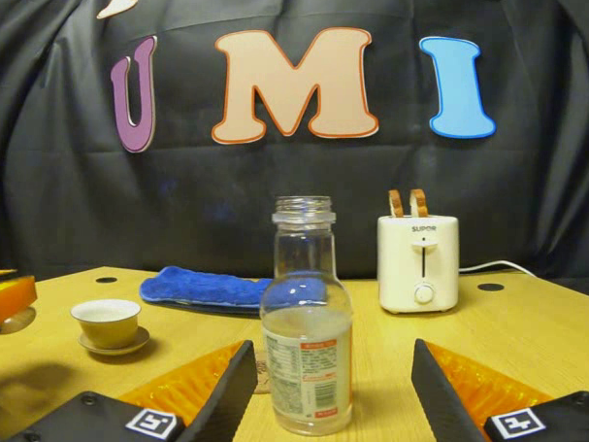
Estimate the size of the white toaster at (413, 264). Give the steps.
Real span ≈ 13.3 cm
Edge pixels: (377, 264), (458, 264)
Span in pixels = 458 - 377 = 81 px
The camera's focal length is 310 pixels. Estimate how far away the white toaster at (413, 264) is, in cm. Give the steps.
Distance from the camera = focal length * real span / span in pixels = 310 * 13.3 / 81 = 50.9 cm
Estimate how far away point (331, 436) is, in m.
0.189
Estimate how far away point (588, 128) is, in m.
0.632
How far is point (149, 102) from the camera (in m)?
0.644
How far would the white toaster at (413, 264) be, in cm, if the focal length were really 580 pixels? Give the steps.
Distance from the camera = focal length * real span / span in pixels = 580 * 13.3 / 81 = 95.2 cm
